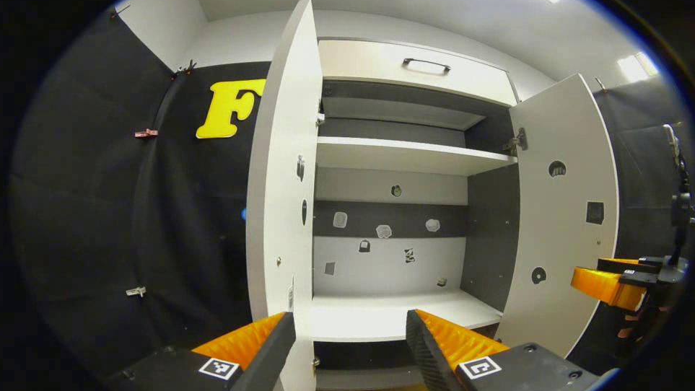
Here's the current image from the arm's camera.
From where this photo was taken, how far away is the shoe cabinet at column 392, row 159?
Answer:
56.3cm
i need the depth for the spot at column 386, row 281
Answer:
69.6cm
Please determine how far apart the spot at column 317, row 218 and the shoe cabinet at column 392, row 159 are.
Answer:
31.0cm
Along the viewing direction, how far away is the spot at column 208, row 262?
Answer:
72.3cm
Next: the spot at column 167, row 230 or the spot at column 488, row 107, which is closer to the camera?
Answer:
The spot at column 488, row 107
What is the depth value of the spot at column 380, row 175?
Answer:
72.9cm
